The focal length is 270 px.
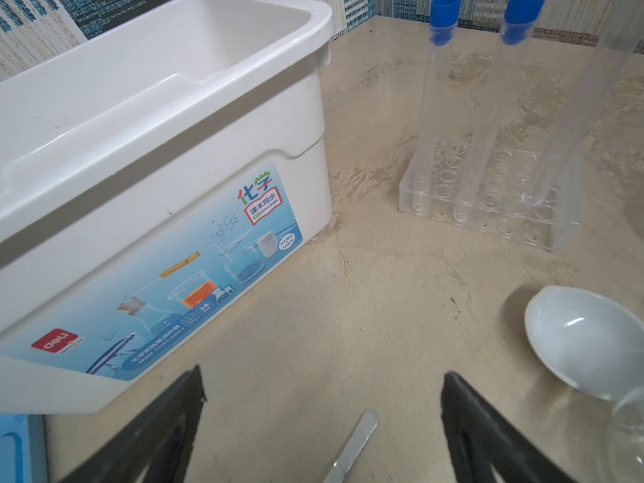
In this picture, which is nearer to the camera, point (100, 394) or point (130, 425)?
point (130, 425)

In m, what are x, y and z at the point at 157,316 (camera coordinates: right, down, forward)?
(-0.121, 0.052, 0.200)

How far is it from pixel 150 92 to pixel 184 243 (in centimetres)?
21.0

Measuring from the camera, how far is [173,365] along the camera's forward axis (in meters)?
0.241

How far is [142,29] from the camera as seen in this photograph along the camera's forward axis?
259mm

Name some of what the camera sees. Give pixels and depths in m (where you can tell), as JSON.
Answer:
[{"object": "metal tweezers", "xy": [353, 447], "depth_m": 0.182}, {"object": "clear rack", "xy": [535, 234]}, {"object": "white bowl", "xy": [590, 338], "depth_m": 0.180}]

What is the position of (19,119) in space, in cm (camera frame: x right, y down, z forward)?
(-27.7, -10.5, 24.2)

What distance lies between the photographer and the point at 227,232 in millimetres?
195

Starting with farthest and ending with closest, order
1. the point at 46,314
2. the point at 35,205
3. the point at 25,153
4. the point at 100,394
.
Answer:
1. the point at 25,153
2. the point at 100,394
3. the point at 46,314
4. the point at 35,205

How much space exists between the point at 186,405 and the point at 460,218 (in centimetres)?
25.1

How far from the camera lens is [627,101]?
0.973 feet

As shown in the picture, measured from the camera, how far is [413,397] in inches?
7.52

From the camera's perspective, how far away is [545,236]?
22.9cm

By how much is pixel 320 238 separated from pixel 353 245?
35mm

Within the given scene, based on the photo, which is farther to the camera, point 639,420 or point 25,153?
point 25,153

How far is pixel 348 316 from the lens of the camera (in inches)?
9.12

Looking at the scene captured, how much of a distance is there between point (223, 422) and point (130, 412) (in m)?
0.086

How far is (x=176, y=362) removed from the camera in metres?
0.241
